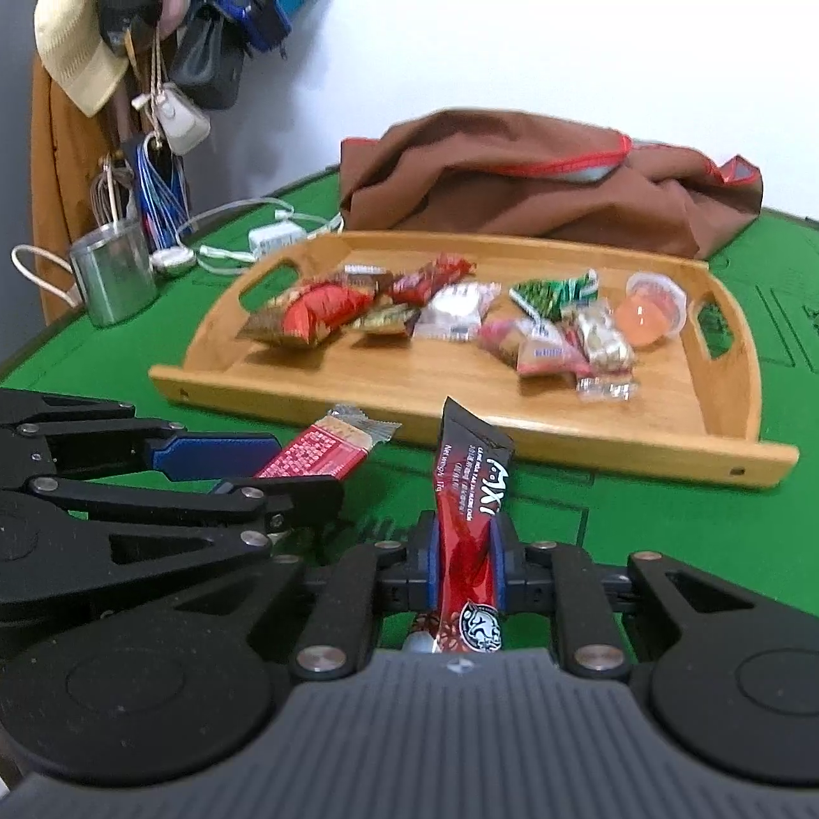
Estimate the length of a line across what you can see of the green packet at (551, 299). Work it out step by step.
Physical size ~ 5.8 cm
Opposite edges: (519, 305), (597, 291)
Apparent size = sqrt((597 - 519)**2 + (305 - 291)**2) = 79 px
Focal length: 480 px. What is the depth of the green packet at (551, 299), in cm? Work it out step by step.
Depth = focal length * physical size / apparent size = 480 * 5.8 / 79 = 35.2 cm
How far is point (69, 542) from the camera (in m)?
0.07
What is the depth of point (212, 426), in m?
0.27
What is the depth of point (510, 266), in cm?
41.0
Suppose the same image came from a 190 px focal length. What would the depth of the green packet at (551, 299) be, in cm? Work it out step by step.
Depth = focal length * physical size / apparent size = 190 * 5.8 / 79 = 13.9 cm
